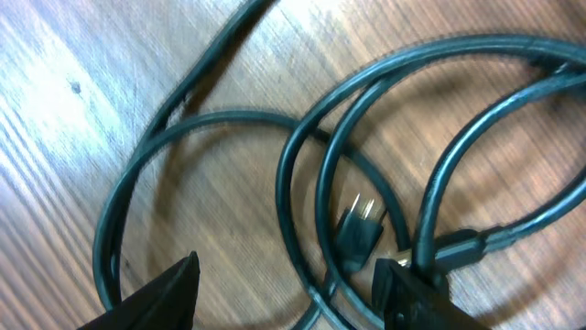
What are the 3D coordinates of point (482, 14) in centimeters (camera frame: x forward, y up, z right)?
(10.6, 5.4, 6.9)

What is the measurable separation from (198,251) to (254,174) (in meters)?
0.041

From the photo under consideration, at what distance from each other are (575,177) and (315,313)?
0.109 meters

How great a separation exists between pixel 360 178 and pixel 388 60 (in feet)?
0.144

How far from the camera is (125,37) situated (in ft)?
0.391

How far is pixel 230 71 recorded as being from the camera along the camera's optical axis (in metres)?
0.116

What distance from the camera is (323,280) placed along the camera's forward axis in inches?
4.70

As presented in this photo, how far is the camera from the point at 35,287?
13.5 centimetres

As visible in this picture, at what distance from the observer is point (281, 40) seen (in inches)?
4.46

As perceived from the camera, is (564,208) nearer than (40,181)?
Yes

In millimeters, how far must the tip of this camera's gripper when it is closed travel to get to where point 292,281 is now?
30

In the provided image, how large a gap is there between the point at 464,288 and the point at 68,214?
0.553 ft

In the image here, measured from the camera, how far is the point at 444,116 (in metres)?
0.110

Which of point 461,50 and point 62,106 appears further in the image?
point 62,106

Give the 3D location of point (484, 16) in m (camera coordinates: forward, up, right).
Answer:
(0.105, 0.053, 0.070)

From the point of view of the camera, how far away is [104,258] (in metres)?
0.113

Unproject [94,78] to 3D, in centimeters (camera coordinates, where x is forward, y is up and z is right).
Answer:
(12.2, 3.6, -8.1)

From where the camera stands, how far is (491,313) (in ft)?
0.376

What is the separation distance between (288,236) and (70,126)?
103mm

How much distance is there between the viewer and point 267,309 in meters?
0.124

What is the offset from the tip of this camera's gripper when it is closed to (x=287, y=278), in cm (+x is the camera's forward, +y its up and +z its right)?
(2.7, -1.2, -0.1)

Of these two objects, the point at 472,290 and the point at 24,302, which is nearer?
the point at 472,290

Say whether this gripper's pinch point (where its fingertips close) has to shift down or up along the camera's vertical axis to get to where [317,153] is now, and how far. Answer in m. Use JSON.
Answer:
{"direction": "up", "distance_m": 0.039}

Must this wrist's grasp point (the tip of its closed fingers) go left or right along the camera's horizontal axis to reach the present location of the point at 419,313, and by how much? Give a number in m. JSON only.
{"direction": "right", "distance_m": 0.030}

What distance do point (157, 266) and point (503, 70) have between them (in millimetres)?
157
